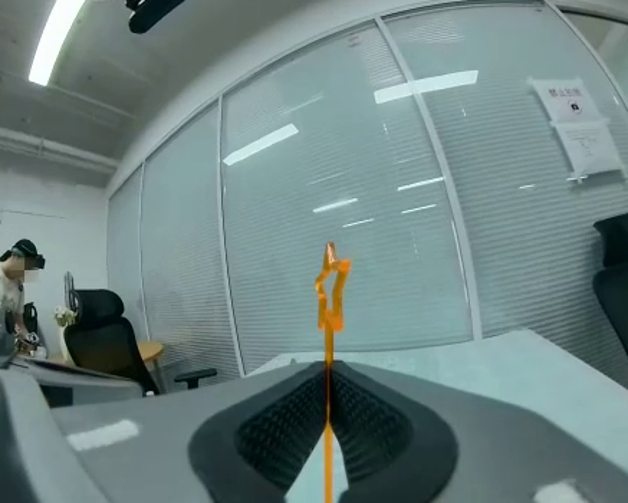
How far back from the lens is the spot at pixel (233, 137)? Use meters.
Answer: 1.193m
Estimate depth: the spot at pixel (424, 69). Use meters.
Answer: 0.741m
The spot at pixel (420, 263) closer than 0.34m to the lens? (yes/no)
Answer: no
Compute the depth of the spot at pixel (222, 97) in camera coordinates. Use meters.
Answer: 1.271m
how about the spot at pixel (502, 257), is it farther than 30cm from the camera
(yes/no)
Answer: yes
